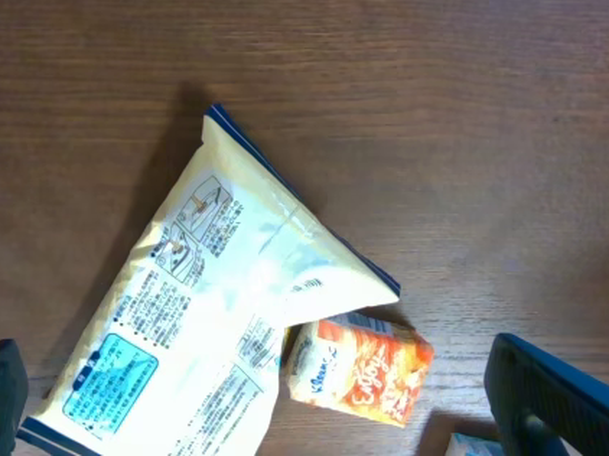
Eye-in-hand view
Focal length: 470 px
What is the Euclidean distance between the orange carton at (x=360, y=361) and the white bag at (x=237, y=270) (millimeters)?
99
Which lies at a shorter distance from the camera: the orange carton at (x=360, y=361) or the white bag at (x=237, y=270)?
white bag
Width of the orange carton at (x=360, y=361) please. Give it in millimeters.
77
